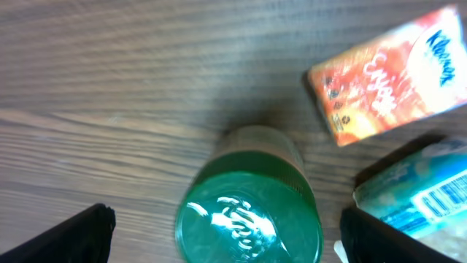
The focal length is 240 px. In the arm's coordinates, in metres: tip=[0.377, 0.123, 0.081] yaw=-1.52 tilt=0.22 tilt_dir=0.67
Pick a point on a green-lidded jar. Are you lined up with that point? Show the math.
Green-lidded jar: pixel (246, 222)
Spot straight below the gripper: (232, 211)
Gap right in the picture ≈ 0.006 m
Gap up in the picture ≈ -0.004 m
Picture right, in the arm's axes = (cos(yaw), sin(yaw)) = (cos(-1.52), sin(-1.52)) = (0.051, -0.999)
Picture up, in the arm's axes = (-sin(yaw), cos(yaw)) = (0.999, 0.051)
Move = gap right × picture right + gap up × picture up = 0.006 × (0.051, -0.999) + (-0.004) × (0.999, 0.051) = (-0.004, -0.006) m
Target = tip + move = (0.377, 0.123) + (-0.004, -0.006) = (0.373, 0.117) m
Length of the move = √((-0.004)² + (-0.006)²) = 0.007 m
Lined up (within 0.02 m)? 0.007 < 0.02, so yes
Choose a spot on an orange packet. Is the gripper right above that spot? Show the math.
Orange packet: pixel (392, 81)
Spot straight below the gripper: (232, 211)
Gap right in the picture ≈ 0.082 m
Gap up in the picture ≈ 0.052 m
Picture right, in the arm's axes = (cos(yaw), sin(yaw)) = (cos(-1.52), sin(-1.52)) = (0.051, -0.999)
Picture up, in the arm's axes = (-sin(yaw), cos(yaw)) = (0.999, 0.051)
Move = gap right × picture right + gap up × picture up = 0.082 × (0.051, -0.999) + 0.052 × (0.999, 0.051) = (0.056, -0.079) m
Target = tip + move = (0.377, 0.123) + (0.056, -0.079) = (0.433, 0.044) m
Length of the move = √(0.056² + (-0.079)²) = 0.097 m
Lined up (within 0.02 m)? 0.097 ≥ 0.02, so no
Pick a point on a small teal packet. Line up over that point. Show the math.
Small teal packet: pixel (414, 196)
Spot straight below the gripper: (232, 211)
Gap right in the picture ≈ 0.092 m
Gap up in the picture ≈ -0.007 m (as if seen from straight overhead; perspective puts the point's pixel above the landing spot)
Picture right, in the arm's axes = (cos(yaw), sin(yaw)) = (cos(-1.52), sin(-1.52)) = (0.051, -0.999)
Picture up, in the arm's axes = (-sin(yaw), cos(yaw)) = (0.999, 0.051)
Move = gap right × picture right + gap up × picture up = 0.092 × (0.051, -0.999) + (-0.007) × (0.999, 0.051) = (-0.002, -0.092) m
Target = tip + move = (0.377, 0.123) + (-0.002, -0.092) = (0.375, 0.031) m
Length of the move = √((-0.002)² + (-0.092)²) = 0.092 m
Lined up before moving (within 0.02 m)? 0.092 ≥ 0.02, so no
